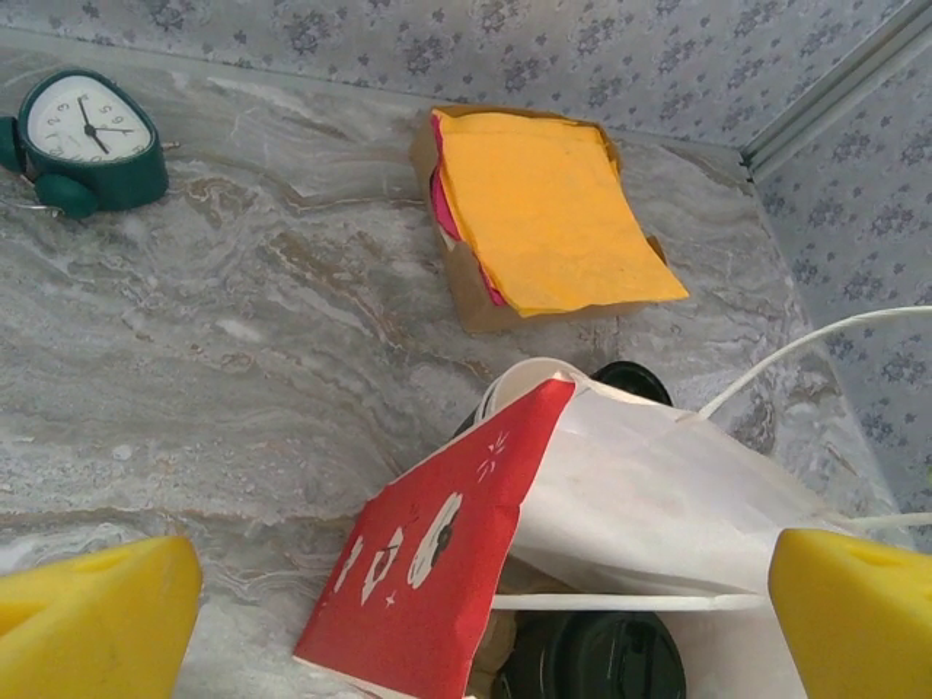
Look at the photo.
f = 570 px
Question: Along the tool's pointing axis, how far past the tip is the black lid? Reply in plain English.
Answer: It's 5 inches.

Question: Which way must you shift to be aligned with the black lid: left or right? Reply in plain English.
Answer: Right, I think.

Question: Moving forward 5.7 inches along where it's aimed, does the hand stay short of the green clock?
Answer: Yes

